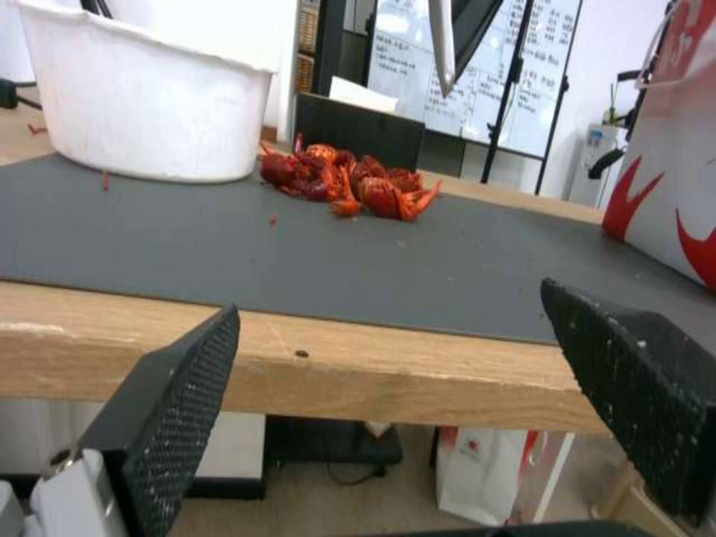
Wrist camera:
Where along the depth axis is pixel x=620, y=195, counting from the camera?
Looks like 53.9 centimeters.
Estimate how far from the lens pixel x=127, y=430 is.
Its depth is about 6.8 centimeters.
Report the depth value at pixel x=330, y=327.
Maybe 17.5 centimeters.
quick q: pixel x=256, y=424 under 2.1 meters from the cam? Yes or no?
Yes
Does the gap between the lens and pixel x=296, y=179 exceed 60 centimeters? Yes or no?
No
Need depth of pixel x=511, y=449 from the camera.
Maybe 102.9 centimeters.
